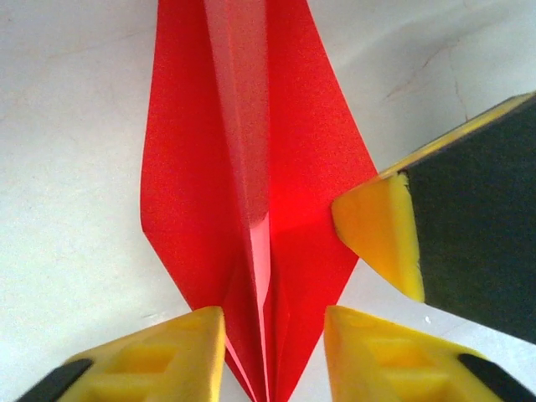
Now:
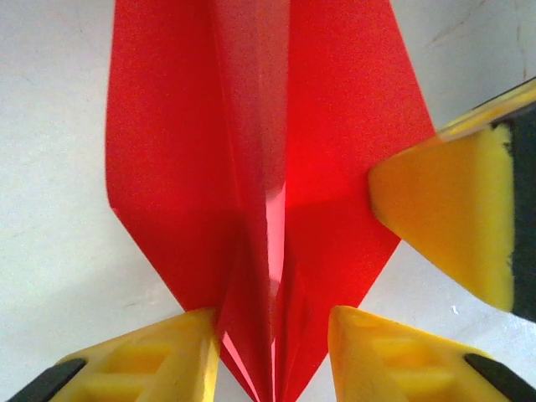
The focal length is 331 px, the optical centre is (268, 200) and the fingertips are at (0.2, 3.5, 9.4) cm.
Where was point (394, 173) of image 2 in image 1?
[346, 204]
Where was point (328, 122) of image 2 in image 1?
[301, 165]
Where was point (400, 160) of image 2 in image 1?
[349, 194]
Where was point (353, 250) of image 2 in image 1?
[326, 265]
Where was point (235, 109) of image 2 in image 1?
[232, 157]
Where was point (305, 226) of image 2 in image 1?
[287, 246]
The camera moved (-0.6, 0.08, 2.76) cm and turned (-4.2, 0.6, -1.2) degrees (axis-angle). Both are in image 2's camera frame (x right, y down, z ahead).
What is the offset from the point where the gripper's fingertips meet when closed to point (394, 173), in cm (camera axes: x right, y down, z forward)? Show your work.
In image 1: (346, 204)
Lens distortion: small
Corrected for the turn = (346, 204) rotated by (4.2, -0.6, 1.2) degrees = (343, 181)
Disparity in x = 343 - 394 = -51 px
Pixels from centre = 343 - 268 = 75 px
Depth = (focal length * move right - pixels from centre * move ahead) / disparity = (331 * (-0.6) - 75 * 2.76) / (-51) = (-198.6 - 207) / (-51) = -405.6 / (-51) = 8.0 cm
Right of the camera = (x - centre x) * depth / focal length = (394 - 268) * 8.0 / 331 = 3.0 cm
Down from the camera = (y - centre y) * depth / focal length = (173 - 200) * 8.0 / 331 = -0.7 cm
Offset = (right, down, depth) - fingertips = (3.0, -0.7, 8.0) - (0.2, 3.5, 9.4) = (2.8, -4.2, -1.4) cm
If I closed now, would that point be between the fingertips? no
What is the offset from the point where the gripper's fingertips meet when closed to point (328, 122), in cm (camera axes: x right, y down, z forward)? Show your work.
In image 1: (301, 165)
Lens distortion: small
Corrected for the turn = (301, 165) rotated by (4.2, -0.6, 1.2) degrees = (299, 141)
Disparity in x = 299 - 328 = -29 px
Pixels from centre = 299 - 268 = 31 px
Depth = (focal length * move right - pixels from centre * move ahead) / disparity = (331 * (-0.6) - 31 * 2.76) / (-29) = (-198.6 - 85.56) / (-29) = -284.16 / (-29) = 9.8 cm
Right of the camera = (x - centre x) * depth / focal length = (328 - 268) * 9.8 / 331 = 1.8 cm
Down from the camera = (y - centre y) * depth / focal length = (122 - 200) * 9.8 / 331 = -2.3 cm
Offset = (right, down, depth) - fingertips = (1.8, -2.3, 9.8) - (0.2, 3.5, 9.4) = (1.6, -5.8, 0.4) cm
If I closed now, would that point be between the fingertips? no
